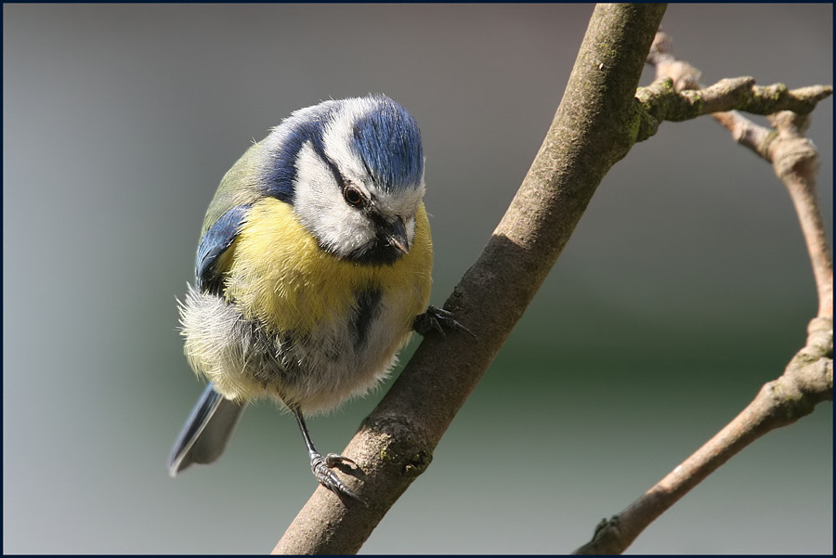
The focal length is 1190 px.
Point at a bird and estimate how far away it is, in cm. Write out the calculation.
Position in the image: (307, 275)
Opposite edges: (210, 461), (380, 94)
Span in pixels = sqrt((380 - 210)^2 + (461 - 94)^2) = 404 px
Real span ≈ 9.0 cm
Depth = focal length * real span / span in pixels = 1190 * 9.0 / 404 = 26.5 cm
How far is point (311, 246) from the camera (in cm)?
25.8
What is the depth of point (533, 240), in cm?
23.5
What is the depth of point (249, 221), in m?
0.268
